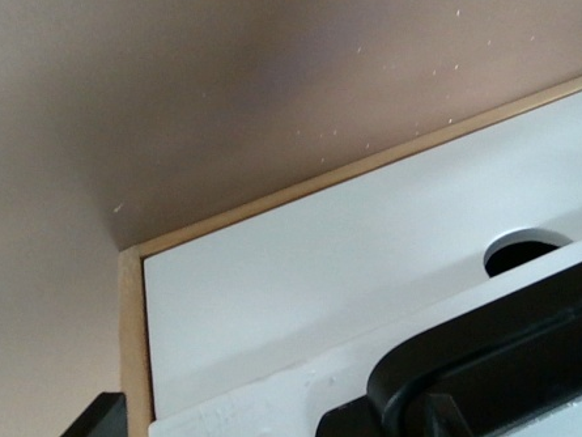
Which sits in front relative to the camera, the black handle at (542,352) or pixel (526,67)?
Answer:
The black handle at (542,352).
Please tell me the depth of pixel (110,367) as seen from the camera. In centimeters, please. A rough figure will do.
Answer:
Around 31 centimeters.
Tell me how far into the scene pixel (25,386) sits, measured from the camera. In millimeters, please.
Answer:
Around 303 millimeters.
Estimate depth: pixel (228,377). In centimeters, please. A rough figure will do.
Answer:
Around 20 centimeters.
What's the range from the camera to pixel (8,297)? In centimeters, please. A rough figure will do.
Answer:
Around 27 centimeters.
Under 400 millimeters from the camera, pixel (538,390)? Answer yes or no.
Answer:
Yes.
